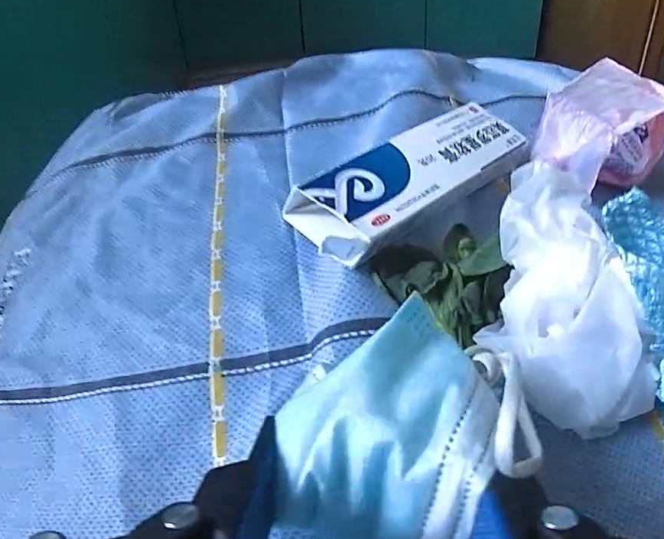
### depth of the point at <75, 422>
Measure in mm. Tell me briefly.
About 156 millimetres from the camera.

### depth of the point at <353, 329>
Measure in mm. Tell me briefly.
About 170 millimetres from the camera.

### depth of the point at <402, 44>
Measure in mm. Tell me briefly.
About 1509 millimetres from the camera.

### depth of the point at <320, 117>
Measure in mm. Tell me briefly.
About 290 millimetres from the camera.

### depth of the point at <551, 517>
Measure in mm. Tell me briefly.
About 71 millimetres from the camera.

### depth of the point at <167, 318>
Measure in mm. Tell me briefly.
About 189 millimetres from the camera.

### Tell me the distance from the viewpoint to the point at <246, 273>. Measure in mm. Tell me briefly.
Looks like 203 millimetres.

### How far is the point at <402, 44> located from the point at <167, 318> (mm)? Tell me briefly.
~1581 millimetres

